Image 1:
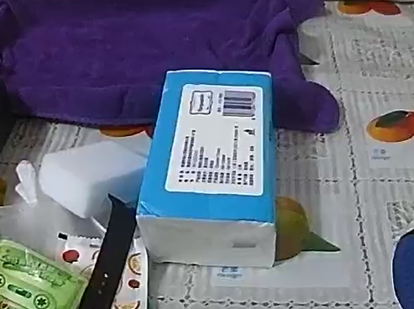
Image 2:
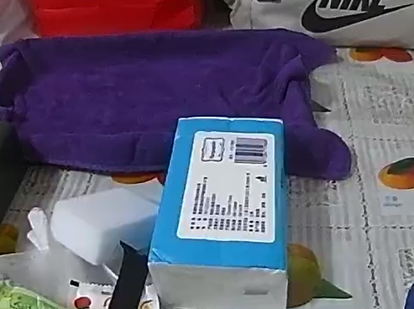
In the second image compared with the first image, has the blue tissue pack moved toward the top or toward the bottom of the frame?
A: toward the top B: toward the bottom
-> B: toward the bottom
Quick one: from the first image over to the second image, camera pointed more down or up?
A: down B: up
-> B: up
